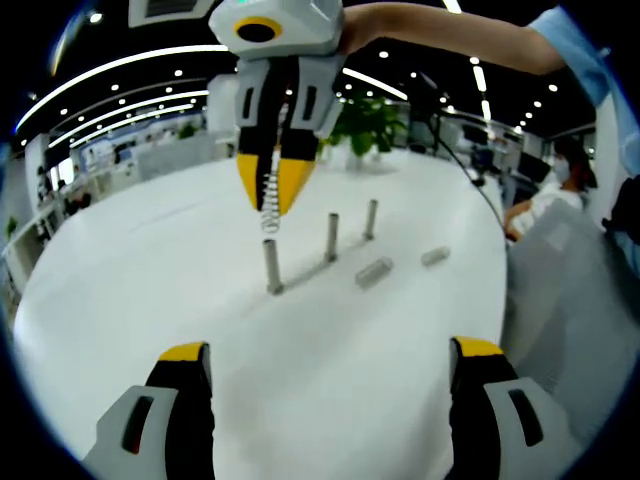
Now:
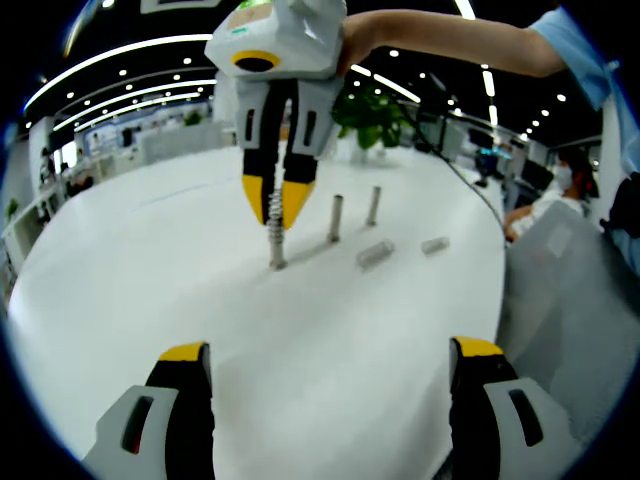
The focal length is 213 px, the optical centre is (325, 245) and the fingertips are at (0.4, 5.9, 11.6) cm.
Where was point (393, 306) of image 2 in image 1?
[393, 325]
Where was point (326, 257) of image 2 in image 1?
[324, 277]
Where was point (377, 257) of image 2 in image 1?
[375, 275]
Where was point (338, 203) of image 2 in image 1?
[334, 221]
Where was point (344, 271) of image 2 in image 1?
[343, 291]
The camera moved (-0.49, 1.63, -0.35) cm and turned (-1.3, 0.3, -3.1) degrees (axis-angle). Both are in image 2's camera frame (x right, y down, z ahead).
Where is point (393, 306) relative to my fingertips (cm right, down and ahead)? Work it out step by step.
In image 1: (393, 325)
Lens distortion: too large to triangulate
Depth by eye ≈ 18.1 cm
Right of the camera ≈ 6.1 cm
Down from the camera ≈ 5.6 cm
Offset = (right, down, depth) - fingertips = (6.1, 5.6, 18.1) - (0.4, 5.9, 11.6) = (5.7, -0.3, 6.5) cm
Between the fingers? no
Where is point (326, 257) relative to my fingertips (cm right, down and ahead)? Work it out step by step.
In image 1: (324, 277)
Lens distortion: small
Corrected for the turn = (324, 277) rotated by (1.3, -0.3, 3.1) degrees = (321, 272)
Shift in y = 272 - 257 = 15 px
Pixels from centre = 272 - 245 = 27 px
Depth = (focal length · move down - pixels from centre · move ahead) / shift = (213 · 1.63 - 27 · (-0.35)) / 15 = (347.19 - (-9.45)) / 15 = 356.64 / 15 = 23.8 cm
Right of the camera = (x - centre x) · depth / focal length = (326 - 325) · 23.8 / 213 = 0.1 cm
Down from the camera = (y - centre y) · depth / focal length = (257 - 245) · 23.8 / 213 = 1.3 cm
Offset = (right, down, depth) - fingertips = (0.1, 1.3, 23.8) - (0.4, 5.9, 11.6) = (-0.3, -4.6, 12.2) cm
Between the fingers? no
